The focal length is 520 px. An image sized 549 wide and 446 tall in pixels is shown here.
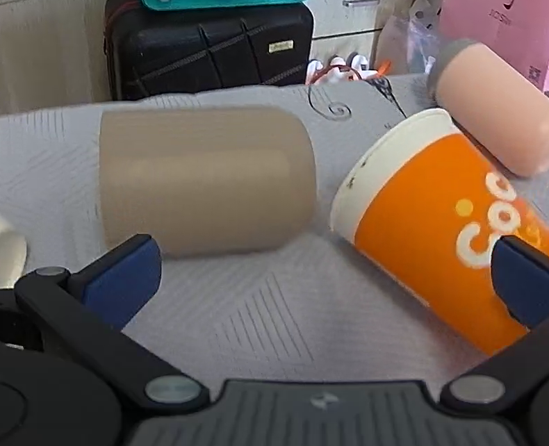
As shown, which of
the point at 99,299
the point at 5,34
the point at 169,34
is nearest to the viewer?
the point at 99,299

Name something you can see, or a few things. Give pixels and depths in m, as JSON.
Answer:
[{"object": "tan cup", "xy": [203, 179], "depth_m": 0.244}]

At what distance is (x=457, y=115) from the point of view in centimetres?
38.1

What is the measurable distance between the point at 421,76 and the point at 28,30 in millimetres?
761

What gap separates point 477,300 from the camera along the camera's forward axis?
227 mm

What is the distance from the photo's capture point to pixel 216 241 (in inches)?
10.52

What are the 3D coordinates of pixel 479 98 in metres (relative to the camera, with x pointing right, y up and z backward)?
(0.153, 0.090, -0.357)

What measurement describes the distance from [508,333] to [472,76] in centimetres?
21.7

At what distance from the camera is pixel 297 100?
39.5 centimetres

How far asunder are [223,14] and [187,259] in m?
0.624

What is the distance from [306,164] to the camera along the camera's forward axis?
0.260 meters

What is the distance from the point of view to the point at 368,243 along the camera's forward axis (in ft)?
0.833

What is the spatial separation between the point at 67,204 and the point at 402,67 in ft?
3.505

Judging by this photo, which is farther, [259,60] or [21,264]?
[259,60]

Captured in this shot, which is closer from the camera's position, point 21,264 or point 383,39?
point 21,264

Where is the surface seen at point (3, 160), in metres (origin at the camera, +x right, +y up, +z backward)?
(-0.180, 0.033, -0.308)

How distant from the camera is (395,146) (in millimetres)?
237

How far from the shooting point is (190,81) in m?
0.833
